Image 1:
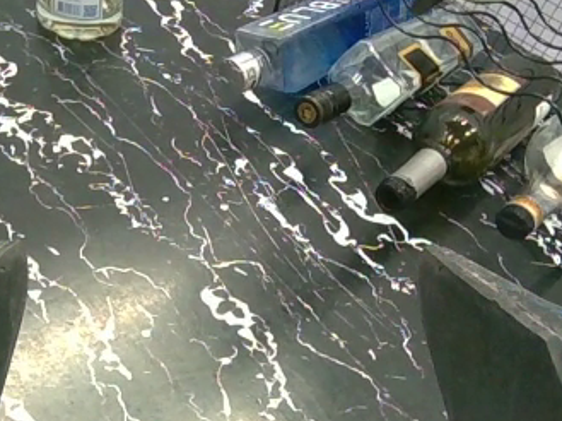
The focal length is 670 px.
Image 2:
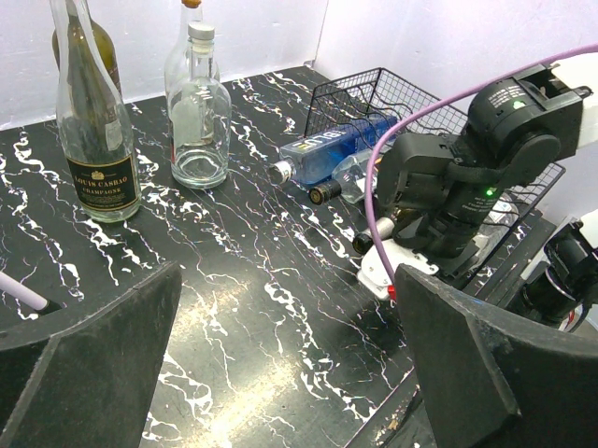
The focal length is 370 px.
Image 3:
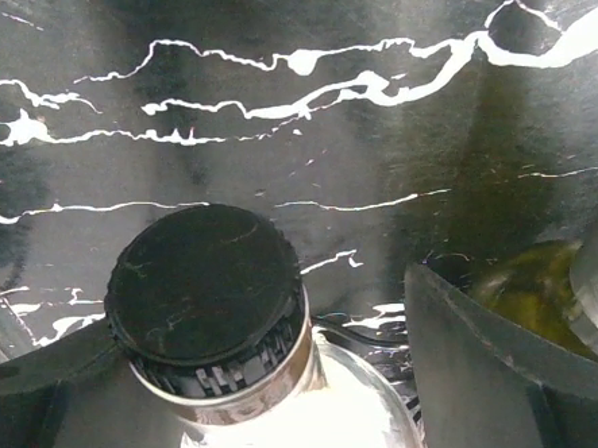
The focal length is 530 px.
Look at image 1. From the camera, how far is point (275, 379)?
46cm

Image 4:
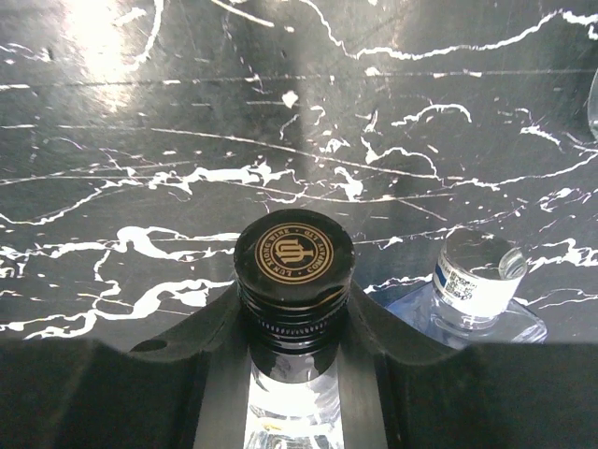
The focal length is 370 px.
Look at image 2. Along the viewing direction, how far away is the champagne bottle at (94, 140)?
42cm

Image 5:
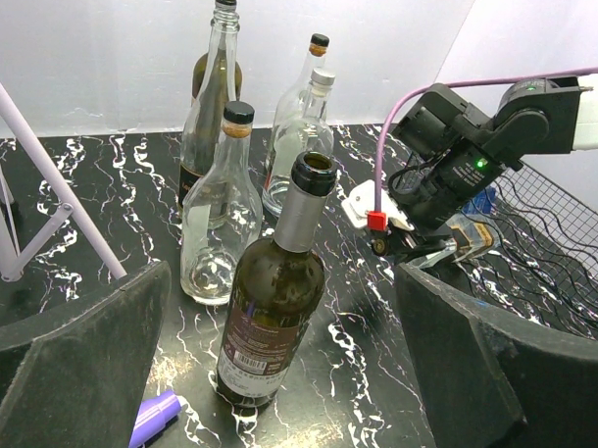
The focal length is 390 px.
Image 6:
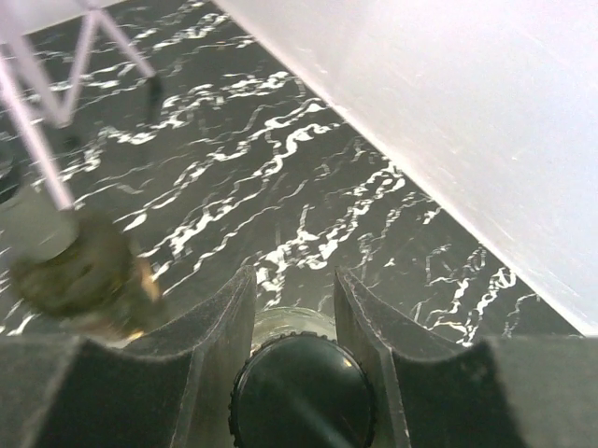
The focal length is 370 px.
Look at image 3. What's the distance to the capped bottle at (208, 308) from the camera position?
9cm

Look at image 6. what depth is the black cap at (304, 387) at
8cm

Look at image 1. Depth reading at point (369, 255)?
56cm

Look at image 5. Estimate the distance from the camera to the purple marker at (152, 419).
35cm

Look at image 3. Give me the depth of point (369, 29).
12cm

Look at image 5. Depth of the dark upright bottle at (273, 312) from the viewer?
29cm

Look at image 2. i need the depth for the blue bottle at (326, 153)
62cm

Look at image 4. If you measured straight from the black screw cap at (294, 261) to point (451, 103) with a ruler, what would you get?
13cm

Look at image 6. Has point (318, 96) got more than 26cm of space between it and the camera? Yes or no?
Yes

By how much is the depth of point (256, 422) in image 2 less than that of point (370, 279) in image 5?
22cm

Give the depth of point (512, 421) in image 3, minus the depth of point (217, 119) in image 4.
-8cm

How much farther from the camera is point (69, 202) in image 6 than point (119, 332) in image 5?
29cm

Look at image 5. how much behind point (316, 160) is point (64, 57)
36cm

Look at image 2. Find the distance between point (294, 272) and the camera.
52cm

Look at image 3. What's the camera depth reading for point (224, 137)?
14cm

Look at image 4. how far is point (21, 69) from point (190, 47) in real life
6cm

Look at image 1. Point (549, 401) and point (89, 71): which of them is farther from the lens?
Point (89, 71)

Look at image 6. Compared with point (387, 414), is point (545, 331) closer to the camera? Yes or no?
No

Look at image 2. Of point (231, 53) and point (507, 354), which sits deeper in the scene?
Point (231, 53)

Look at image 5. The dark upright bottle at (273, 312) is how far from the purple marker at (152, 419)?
17cm

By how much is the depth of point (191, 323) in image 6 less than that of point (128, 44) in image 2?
59cm

